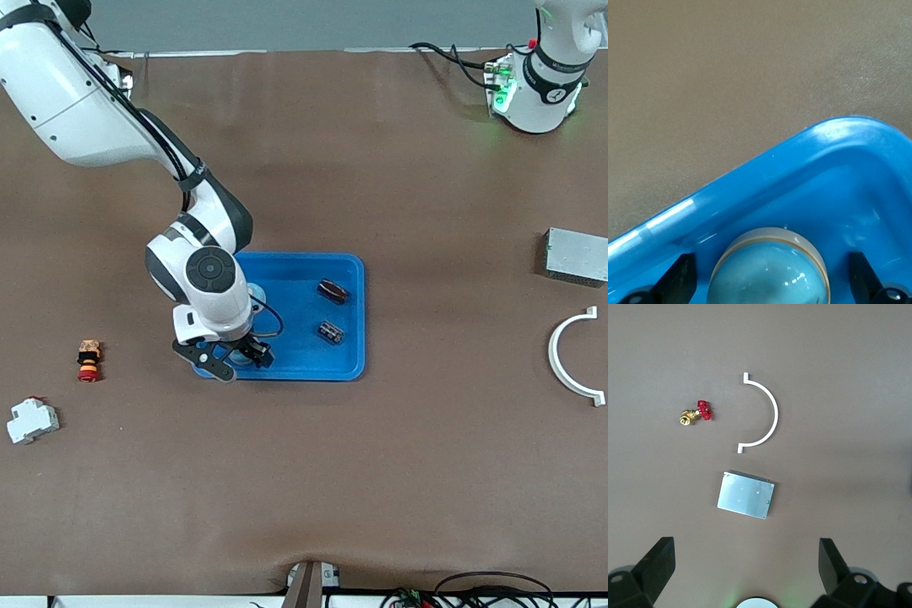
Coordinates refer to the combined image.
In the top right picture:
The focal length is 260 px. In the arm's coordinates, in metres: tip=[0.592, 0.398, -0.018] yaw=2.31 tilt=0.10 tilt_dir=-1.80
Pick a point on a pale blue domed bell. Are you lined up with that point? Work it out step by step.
Pale blue domed bell: pixel (775, 262)
Where the gripper would land: (772, 257)
Offset right in the image ≈ 0.007 m
Offset up in the image ≈ 0.017 m
Image right, in the arm's axes = (cos(yaw), sin(yaw)) = (cos(2.31), sin(2.31)) = (-0.674, 0.739)
Image up, in the arm's axes = (-sin(yaw), cos(yaw)) = (-0.739, -0.674)
Move = offset right × image right + offset up × image up = 0.007 × (-0.674, 0.739) + 0.017 × (-0.739, -0.674) = (-0.017, -0.006) m
Target = tip + move = (0.592, 0.398) + (-0.017, -0.006) = (0.575, 0.392) m
Distance to move = √((-0.017)² + (-0.006)²) = 0.018 m
Lined up (within 0.02 m)? 0.018 < 0.02, so yes
